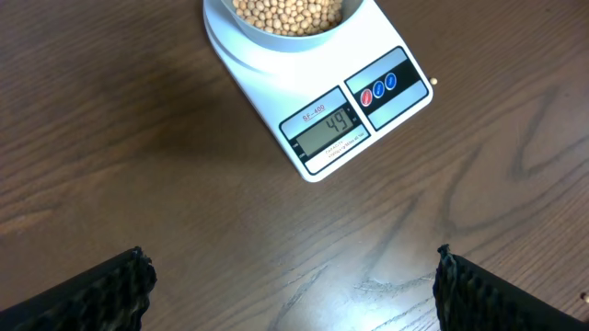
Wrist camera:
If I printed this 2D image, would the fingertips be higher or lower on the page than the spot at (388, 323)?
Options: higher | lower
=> higher
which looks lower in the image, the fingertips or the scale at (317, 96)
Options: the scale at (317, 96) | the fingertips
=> the fingertips
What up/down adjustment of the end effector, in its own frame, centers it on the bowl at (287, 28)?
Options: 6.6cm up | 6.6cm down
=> 6.6cm up
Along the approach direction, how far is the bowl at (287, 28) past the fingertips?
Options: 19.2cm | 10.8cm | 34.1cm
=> 19.2cm
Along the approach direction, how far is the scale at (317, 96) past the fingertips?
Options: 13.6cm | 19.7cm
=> 19.7cm
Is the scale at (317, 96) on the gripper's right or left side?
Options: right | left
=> right
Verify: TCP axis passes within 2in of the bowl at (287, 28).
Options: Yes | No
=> No
